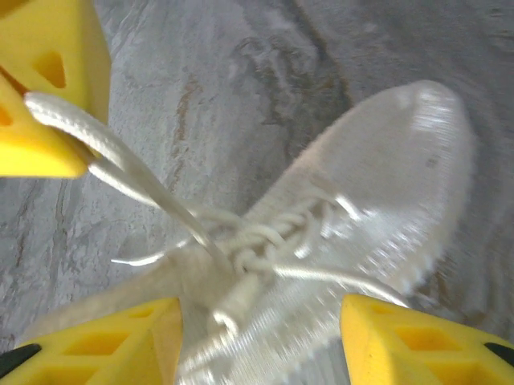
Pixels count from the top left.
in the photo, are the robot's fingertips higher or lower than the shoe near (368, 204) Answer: The robot's fingertips are lower in the photo.
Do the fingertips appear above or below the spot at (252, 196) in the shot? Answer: In the shot, the fingertips are below the spot at (252, 196).
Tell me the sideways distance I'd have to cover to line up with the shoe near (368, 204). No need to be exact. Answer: Looks like 5 cm to the right.
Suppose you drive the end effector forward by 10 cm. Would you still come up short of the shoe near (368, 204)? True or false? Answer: False.
